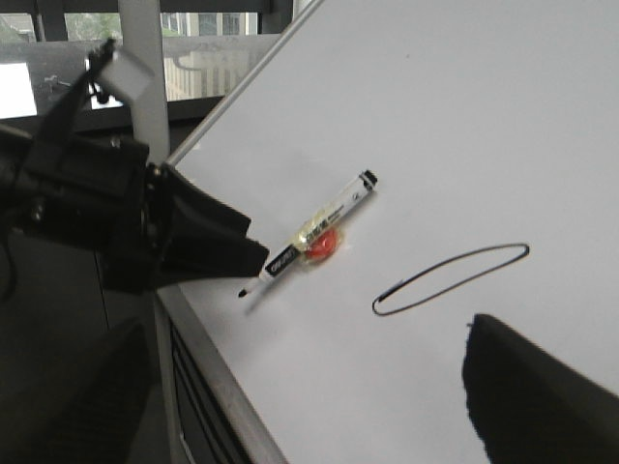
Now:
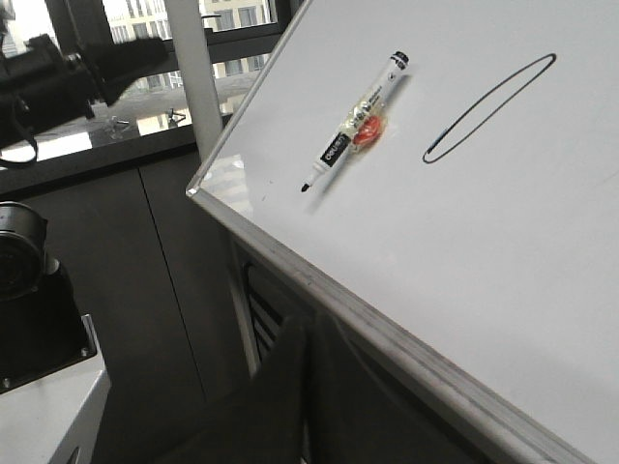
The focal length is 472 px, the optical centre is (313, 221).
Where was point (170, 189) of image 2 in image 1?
hidden
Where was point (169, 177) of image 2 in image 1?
hidden
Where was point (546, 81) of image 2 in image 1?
[513, 275]
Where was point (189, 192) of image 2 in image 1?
hidden
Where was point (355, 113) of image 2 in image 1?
[311, 227]
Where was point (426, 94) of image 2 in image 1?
[389, 224]
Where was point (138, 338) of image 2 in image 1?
[49, 312]
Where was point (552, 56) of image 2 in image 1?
[525, 248]
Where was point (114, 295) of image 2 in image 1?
[27, 267]
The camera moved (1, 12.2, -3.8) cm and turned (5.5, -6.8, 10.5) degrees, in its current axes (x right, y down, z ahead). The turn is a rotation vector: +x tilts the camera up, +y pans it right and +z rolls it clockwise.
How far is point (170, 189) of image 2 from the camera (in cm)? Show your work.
In image 1: hidden, so can't triangulate
Depth by eye: about 105.7 cm
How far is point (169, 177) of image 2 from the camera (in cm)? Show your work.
In image 1: hidden, so can't triangulate
Depth by eye: about 104.4 cm
